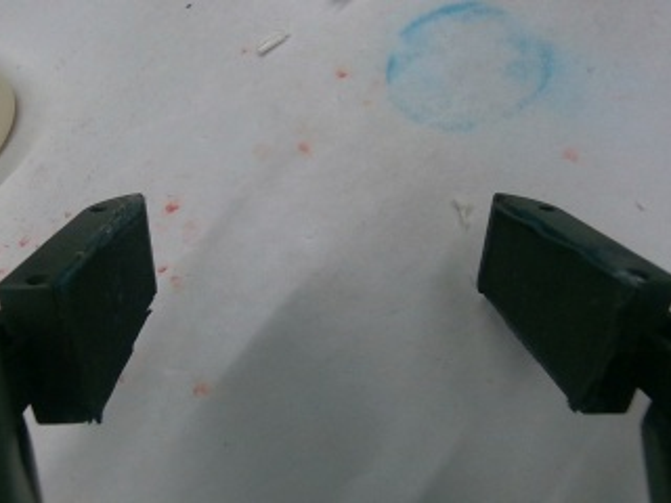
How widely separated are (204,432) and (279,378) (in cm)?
2.3

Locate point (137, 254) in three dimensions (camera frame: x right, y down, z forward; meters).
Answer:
(-0.043, 0.001, 0.095)

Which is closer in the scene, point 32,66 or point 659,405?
point 659,405

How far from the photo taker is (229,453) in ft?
0.35

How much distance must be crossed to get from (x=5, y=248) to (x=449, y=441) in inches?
6.12

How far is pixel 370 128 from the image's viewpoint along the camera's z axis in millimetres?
136

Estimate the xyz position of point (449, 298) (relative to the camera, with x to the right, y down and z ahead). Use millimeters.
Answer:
(27, 11, 111)

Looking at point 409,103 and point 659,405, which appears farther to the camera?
point 409,103

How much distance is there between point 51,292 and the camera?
6.5 centimetres

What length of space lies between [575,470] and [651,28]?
0.12 m

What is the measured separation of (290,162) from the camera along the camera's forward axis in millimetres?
138

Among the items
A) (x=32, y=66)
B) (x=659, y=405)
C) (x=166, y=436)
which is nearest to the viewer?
(x=659, y=405)

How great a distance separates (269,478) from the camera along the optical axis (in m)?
0.10

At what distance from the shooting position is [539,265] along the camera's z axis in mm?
82

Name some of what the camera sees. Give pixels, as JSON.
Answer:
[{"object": "blue ring", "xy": [472, 63]}]

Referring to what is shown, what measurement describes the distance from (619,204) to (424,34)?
0.08m

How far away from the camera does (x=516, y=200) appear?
9.2 cm

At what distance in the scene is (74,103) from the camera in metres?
0.17
